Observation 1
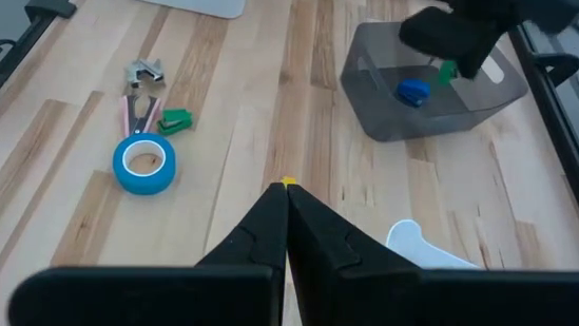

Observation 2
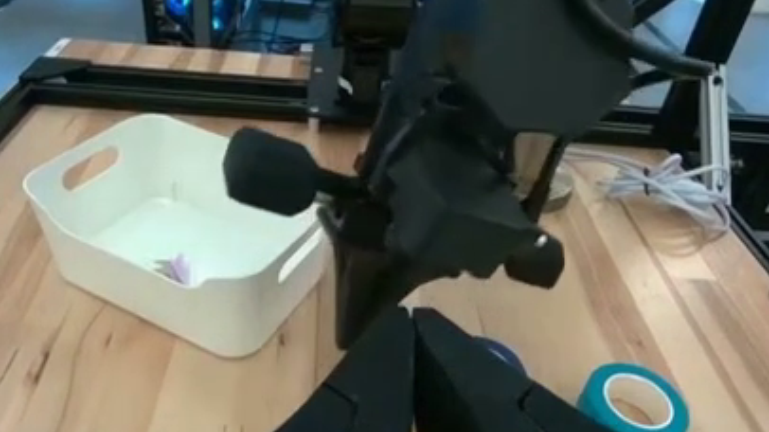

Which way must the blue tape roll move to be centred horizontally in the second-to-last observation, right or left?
right
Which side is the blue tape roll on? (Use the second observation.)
right
